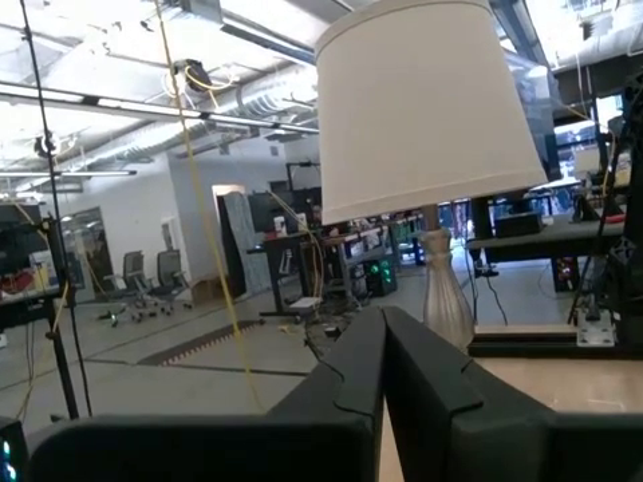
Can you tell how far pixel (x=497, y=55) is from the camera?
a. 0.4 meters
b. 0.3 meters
a
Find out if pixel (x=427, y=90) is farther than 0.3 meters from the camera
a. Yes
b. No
a
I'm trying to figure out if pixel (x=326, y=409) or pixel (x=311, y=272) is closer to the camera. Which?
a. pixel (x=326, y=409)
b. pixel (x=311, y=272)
a
